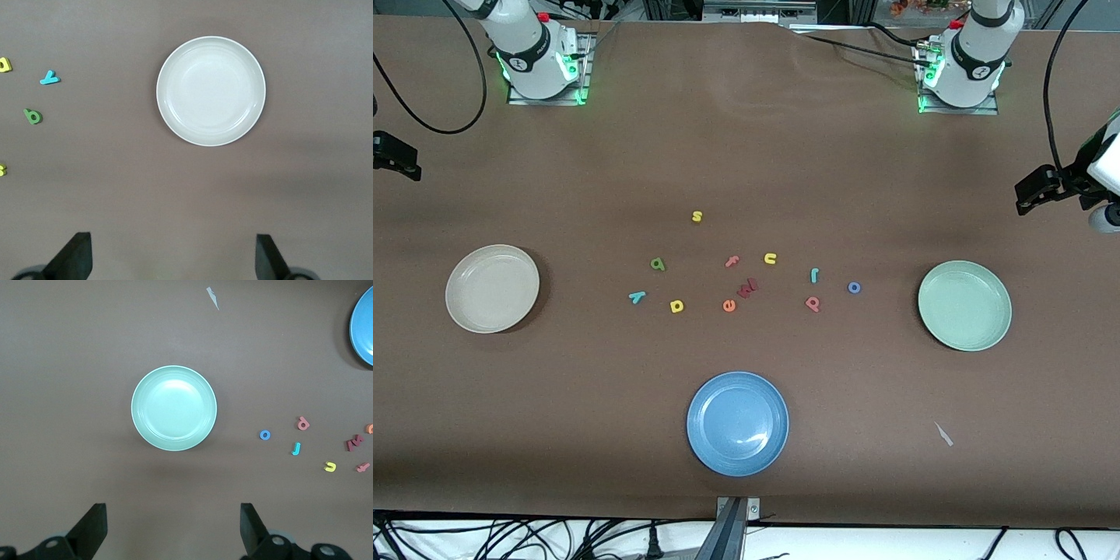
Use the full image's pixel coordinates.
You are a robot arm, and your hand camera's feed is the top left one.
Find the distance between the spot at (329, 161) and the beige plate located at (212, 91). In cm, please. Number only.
27.6
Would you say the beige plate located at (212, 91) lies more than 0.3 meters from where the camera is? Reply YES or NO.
YES
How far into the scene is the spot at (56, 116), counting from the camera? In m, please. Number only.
0.555
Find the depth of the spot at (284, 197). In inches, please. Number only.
22.7
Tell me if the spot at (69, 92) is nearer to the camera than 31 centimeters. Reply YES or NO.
NO
